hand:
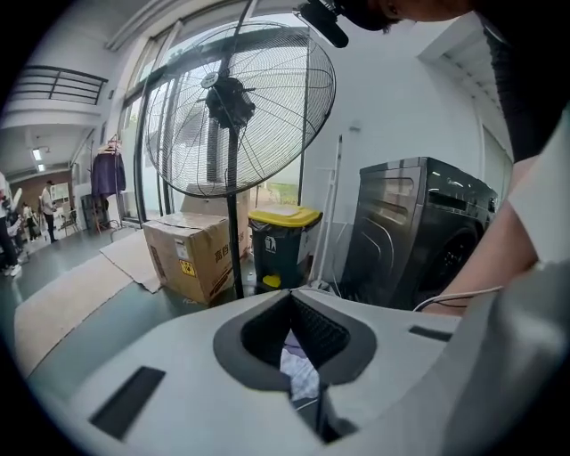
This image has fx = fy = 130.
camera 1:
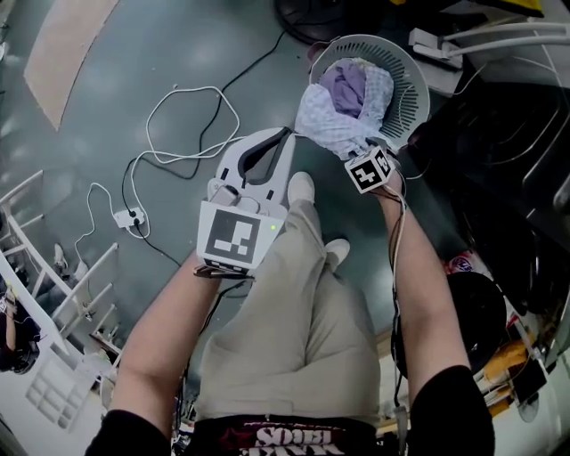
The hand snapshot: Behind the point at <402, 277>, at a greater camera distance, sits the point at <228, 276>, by 23.7 inches.
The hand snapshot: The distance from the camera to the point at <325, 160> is 35.5 inches.
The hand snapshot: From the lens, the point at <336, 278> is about 36.3 inches away.
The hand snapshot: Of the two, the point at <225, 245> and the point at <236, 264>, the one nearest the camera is the point at <236, 264>.
